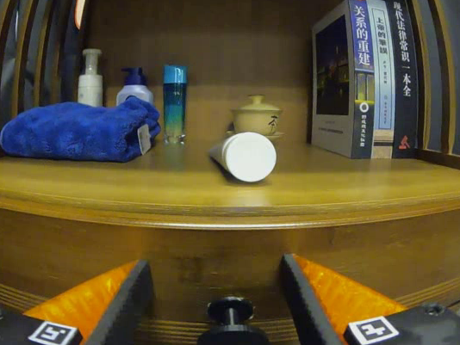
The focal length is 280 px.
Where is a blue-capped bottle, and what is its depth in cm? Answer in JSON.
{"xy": [134, 84], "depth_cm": 46.3}
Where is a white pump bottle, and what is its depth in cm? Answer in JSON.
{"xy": [91, 79], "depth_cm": 46.7}
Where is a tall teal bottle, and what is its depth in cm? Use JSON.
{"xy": [173, 101], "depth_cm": 47.1}
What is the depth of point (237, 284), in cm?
15.0
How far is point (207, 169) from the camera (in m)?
0.259
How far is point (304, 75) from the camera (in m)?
0.505
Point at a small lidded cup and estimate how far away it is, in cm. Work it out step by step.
Position in the image: (255, 114)
Opposite edges: (232, 112), (278, 117)
Apparent size = sqrt((278 - 232)**2 + (117 - 112)**2) = 46 px
Physical size ~ 7.3 cm
Distance = focal length * physical size / apparent size = 280 * 7.3 / 46 = 44.4 cm
